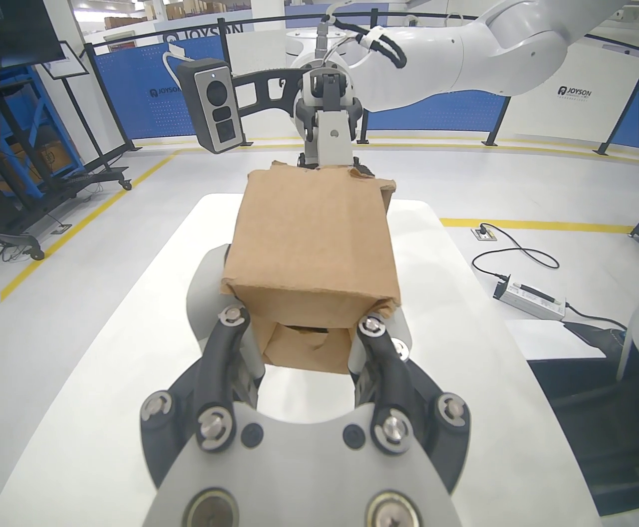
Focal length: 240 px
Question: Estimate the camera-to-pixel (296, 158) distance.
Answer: 2.51 m

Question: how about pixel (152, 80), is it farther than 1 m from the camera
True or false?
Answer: true

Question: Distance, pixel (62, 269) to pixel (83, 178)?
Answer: 1.02 m

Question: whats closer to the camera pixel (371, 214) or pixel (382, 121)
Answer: pixel (371, 214)

